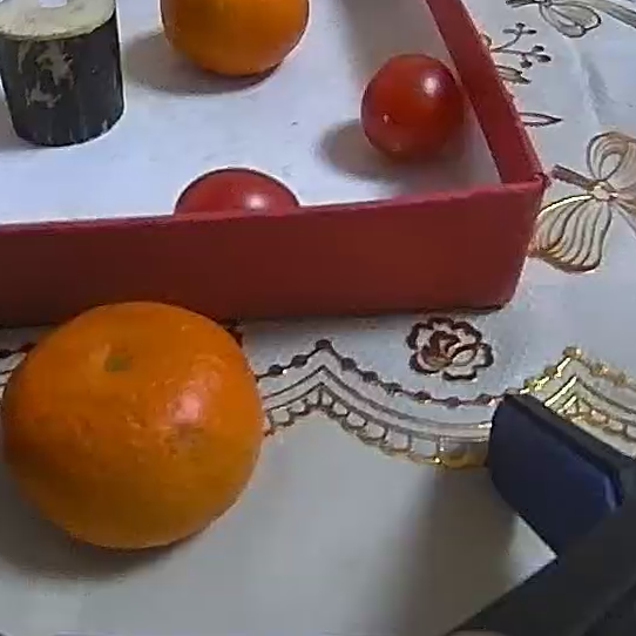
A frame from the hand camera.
Query: Would the robot find the tangerine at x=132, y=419 narrow enough for its fingers, which open to 0.091 m?
Result: Yep.
Query: Which way, right or left, should the tangerine be shifted to be centred horizontally in the image?
Result: Right.
